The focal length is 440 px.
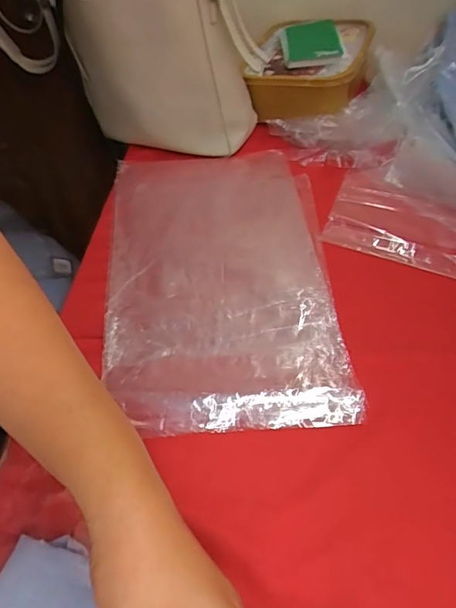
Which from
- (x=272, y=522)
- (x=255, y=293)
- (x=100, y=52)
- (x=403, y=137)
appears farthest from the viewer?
(x=403, y=137)

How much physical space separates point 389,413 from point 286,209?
0.925 ft

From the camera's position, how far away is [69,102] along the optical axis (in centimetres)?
78.3

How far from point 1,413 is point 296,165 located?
493 mm

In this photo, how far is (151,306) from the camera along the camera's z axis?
18.23 inches

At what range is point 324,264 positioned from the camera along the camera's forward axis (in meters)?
0.506

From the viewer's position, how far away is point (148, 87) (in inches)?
22.29

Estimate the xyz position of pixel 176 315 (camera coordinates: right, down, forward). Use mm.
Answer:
(-53, 12, 455)

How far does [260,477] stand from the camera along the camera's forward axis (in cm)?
36.8

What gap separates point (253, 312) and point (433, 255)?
0.715ft

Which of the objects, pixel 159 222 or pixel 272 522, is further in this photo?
pixel 159 222

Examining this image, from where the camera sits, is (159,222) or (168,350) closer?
(168,350)

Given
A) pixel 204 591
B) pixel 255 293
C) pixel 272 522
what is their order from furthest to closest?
pixel 255 293
pixel 272 522
pixel 204 591

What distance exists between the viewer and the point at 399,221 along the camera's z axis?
0.552 meters

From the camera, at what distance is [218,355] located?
1.415ft

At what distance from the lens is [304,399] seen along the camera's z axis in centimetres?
38.5

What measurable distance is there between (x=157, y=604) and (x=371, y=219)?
1.536 ft

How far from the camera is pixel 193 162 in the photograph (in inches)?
24.88

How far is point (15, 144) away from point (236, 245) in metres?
0.590

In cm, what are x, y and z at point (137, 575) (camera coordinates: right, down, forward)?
(-4.5, 13.6, 22.3)

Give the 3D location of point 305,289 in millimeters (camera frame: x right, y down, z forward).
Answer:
(82, -15, 471)

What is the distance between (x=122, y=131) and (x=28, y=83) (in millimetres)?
245

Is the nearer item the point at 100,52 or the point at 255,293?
the point at 255,293
